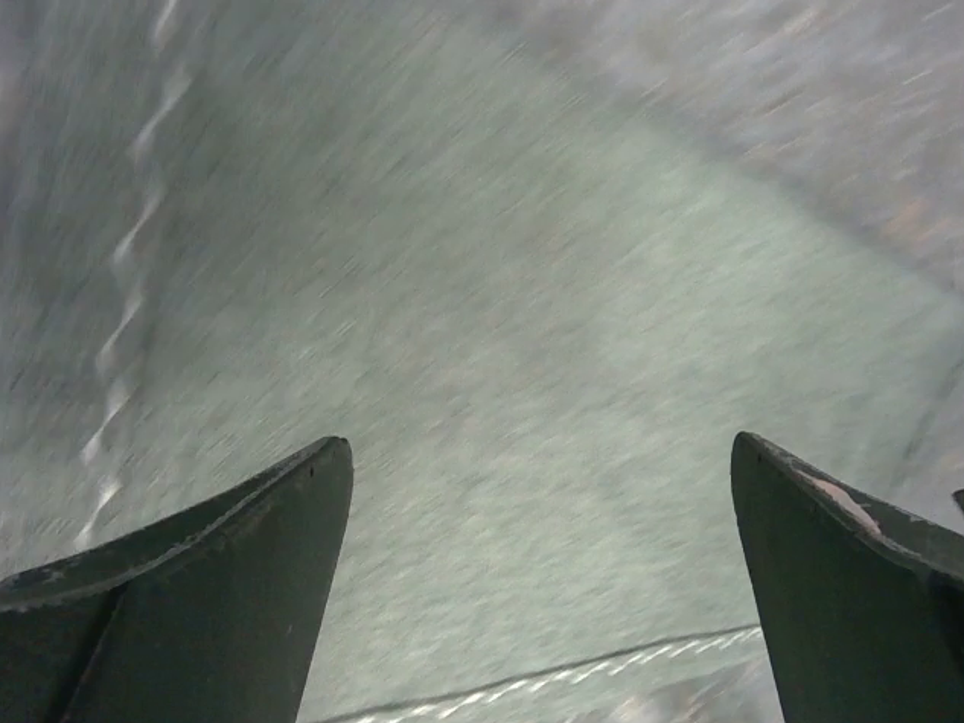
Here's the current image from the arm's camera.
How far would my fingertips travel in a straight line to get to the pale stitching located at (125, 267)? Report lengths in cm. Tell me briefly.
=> That's about 10.1 centimeters.
